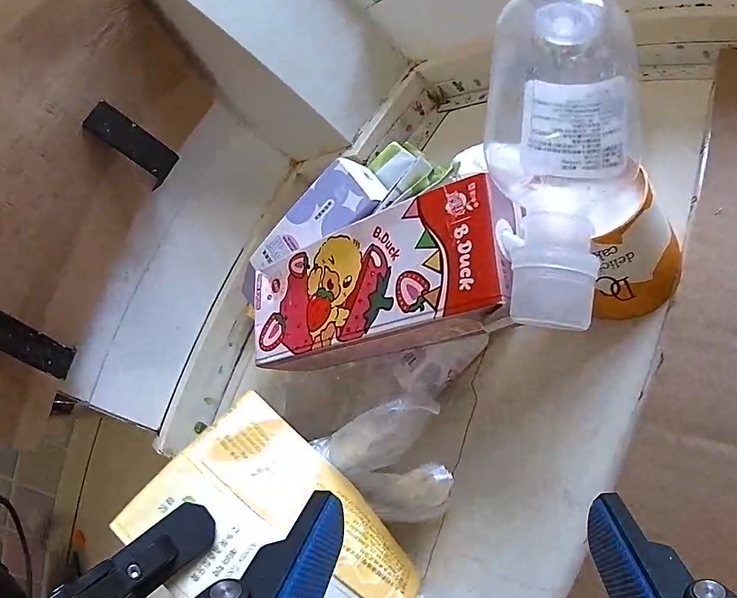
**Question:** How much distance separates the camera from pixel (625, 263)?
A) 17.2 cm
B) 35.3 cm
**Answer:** A)

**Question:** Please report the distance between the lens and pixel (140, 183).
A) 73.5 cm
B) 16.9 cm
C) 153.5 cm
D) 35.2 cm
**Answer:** D)

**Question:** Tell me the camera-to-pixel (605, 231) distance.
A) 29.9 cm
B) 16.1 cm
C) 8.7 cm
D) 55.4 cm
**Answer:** B)

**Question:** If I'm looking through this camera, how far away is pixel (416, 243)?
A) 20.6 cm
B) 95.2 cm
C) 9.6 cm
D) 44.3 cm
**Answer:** A)

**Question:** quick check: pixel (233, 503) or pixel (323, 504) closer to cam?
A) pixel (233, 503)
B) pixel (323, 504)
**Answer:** B)

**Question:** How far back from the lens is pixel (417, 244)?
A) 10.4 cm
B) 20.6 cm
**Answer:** B)

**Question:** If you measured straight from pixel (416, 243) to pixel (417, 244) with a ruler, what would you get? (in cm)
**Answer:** 0.1 cm

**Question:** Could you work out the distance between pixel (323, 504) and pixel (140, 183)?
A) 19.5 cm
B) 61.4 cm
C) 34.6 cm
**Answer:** C)

